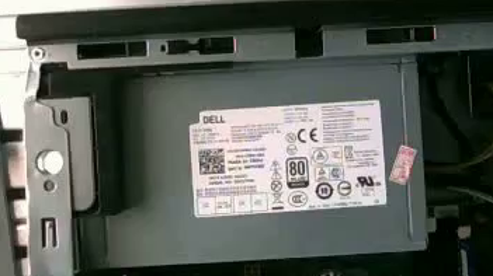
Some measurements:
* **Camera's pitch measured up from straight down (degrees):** 3
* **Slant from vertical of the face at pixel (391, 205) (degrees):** 89
